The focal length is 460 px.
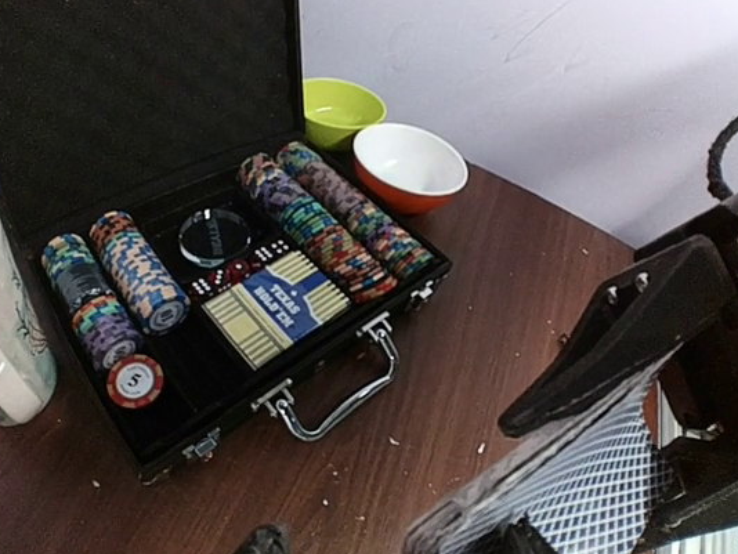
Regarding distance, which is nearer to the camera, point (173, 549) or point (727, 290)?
point (727, 290)

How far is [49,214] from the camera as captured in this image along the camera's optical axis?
1.008 feet

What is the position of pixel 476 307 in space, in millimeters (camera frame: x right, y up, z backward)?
(98, -27, -417)

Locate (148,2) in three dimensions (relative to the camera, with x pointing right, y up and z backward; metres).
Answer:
(-0.175, 0.218, -0.297)

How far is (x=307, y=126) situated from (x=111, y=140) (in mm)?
203

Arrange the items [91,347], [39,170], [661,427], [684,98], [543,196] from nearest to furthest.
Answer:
[91,347], [39,170], [661,427], [684,98], [543,196]

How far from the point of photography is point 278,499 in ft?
0.88

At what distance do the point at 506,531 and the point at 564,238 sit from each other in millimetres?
496

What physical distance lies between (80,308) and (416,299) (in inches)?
9.97

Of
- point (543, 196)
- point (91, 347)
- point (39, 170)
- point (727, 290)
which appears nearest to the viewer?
point (727, 290)

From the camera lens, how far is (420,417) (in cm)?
33.1

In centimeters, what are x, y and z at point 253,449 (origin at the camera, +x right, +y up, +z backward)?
(-7.7, -11.3, -28.6)

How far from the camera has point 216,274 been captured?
0.34 metres

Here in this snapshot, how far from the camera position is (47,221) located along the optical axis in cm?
30.8

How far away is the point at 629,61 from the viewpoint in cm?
46.1

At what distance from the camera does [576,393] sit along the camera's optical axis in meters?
0.11

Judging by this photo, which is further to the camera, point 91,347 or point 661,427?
point 661,427

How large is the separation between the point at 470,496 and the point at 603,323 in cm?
9.1

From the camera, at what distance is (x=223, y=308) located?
1.055 feet

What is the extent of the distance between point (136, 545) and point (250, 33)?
1.362 ft

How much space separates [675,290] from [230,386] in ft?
0.87

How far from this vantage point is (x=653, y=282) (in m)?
0.12

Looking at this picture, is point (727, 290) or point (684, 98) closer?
point (727, 290)
